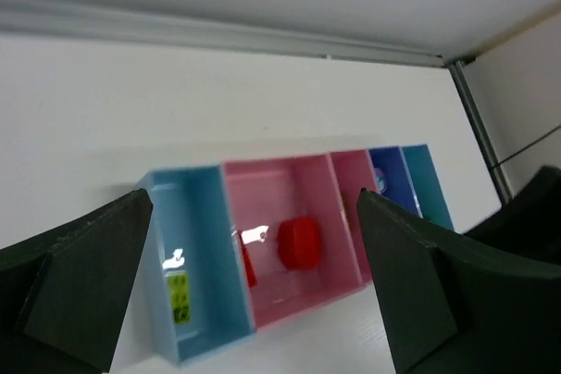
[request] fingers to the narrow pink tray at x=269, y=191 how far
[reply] 0.324 m
